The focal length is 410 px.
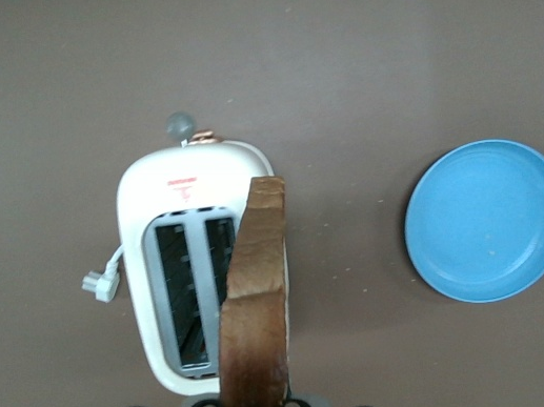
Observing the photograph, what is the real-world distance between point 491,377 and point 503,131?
12.77 inches

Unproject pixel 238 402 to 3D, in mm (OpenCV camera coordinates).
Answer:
(-9, 55, 110)

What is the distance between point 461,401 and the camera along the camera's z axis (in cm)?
53.2

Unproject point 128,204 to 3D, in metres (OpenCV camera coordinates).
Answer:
(-0.114, 0.001, 0.330)

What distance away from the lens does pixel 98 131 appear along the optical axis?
483 mm

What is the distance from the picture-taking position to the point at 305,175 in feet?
1.612

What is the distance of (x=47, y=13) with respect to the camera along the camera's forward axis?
1.531 feet

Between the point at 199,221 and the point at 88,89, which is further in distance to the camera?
the point at 88,89

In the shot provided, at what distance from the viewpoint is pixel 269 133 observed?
1.591 ft

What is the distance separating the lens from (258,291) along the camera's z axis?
0.121 meters

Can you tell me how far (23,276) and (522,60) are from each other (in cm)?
65.5

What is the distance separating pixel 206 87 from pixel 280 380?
16.34 inches

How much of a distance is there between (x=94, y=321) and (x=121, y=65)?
312 mm

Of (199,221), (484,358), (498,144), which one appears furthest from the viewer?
(484,358)

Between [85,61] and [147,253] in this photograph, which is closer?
[147,253]

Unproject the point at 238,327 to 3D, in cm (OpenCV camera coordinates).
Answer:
(-0.9, 3.4, 11.2)

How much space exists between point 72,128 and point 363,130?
1.118ft

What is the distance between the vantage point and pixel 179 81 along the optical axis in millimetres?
477

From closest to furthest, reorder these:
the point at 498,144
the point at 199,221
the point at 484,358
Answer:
1. the point at 199,221
2. the point at 498,144
3. the point at 484,358

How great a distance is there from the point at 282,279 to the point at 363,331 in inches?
16.96

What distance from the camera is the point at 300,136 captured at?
48.5cm

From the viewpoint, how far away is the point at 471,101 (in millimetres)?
481

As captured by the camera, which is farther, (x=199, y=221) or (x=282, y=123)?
(x=282, y=123)
